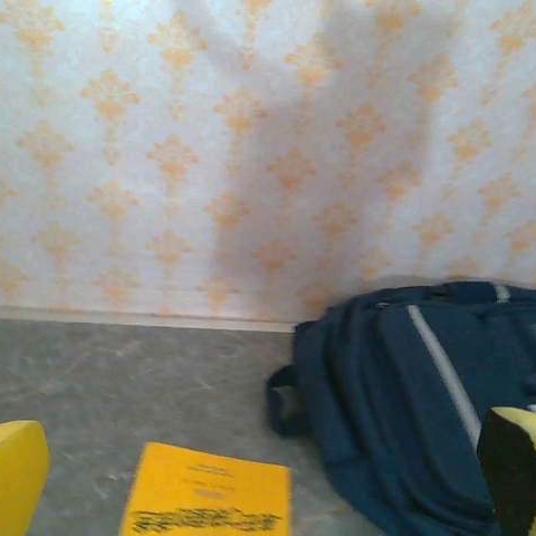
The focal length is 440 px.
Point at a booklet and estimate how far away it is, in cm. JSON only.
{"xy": [208, 504], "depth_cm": 39.1}
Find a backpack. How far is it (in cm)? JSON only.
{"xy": [429, 413], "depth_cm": 42.9}
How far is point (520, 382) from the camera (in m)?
0.51
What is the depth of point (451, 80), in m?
0.50
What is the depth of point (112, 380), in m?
0.51
